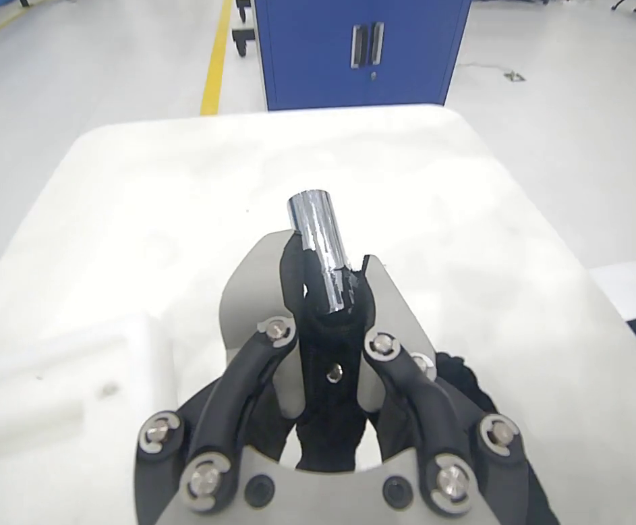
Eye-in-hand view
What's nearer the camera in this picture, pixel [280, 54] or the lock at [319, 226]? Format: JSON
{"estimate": "lock at [319, 226]"}
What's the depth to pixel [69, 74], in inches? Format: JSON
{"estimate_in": 86.3}
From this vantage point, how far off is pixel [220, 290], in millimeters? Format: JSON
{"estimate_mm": 306}
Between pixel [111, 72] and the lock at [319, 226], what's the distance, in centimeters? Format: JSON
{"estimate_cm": 279.4}
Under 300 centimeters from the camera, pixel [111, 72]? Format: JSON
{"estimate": true}
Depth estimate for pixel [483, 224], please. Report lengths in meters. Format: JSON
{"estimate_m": 0.354}
